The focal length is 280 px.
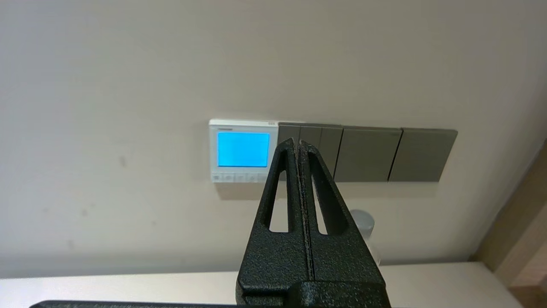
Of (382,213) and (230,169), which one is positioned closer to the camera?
(230,169)

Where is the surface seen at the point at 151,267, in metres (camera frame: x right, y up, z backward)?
(-0.211, -0.188, -0.476)

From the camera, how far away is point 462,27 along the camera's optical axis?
32.4cm

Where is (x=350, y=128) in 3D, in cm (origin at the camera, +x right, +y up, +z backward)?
(10.1, 3.9, -36.5)

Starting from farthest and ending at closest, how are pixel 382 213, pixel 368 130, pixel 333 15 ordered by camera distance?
1. pixel 382 213
2. pixel 368 130
3. pixel 333 15

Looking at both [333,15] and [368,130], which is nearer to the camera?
[333,15]

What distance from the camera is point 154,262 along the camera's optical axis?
47.1 centimetres

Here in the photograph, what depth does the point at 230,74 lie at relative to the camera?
327mm

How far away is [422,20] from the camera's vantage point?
316mm

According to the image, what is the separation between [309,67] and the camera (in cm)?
33.1

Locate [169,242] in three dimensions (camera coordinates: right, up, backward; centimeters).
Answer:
(-17.0, -13.8, -45.2)

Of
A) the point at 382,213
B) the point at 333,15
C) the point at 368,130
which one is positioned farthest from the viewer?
the point at 382,213

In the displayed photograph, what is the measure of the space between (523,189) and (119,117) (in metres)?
0.608

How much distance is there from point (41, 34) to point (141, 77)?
0.339ft

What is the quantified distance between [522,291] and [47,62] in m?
0.759

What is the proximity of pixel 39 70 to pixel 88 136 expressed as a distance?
0.284ft

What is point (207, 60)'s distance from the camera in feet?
1.041

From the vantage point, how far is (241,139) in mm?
354

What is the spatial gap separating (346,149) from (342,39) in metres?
0.138

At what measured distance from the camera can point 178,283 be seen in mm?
433

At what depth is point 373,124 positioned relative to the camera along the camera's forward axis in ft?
1.230

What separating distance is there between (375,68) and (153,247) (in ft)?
1.405

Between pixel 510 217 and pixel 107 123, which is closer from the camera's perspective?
pixel 107 123
